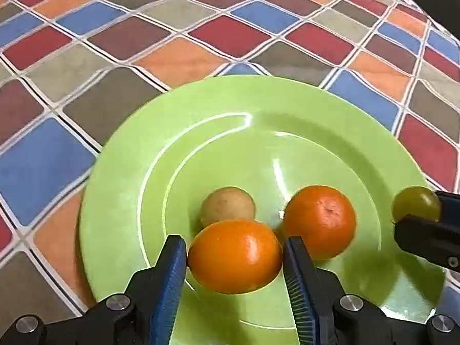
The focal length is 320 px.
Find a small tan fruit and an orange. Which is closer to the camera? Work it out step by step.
Small tan fruit: pixel (227, 203), depth ~ 15.8 cm
Orange: pixel (233, 256), depth ~ 11.1 cm
Compare the depths: 11.1 < 15.8
Answer: orange
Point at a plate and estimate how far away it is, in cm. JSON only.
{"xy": [267, 136], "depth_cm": 22.0}
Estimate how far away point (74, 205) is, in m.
0.174
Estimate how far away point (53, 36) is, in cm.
28.4
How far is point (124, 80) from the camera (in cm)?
24.7
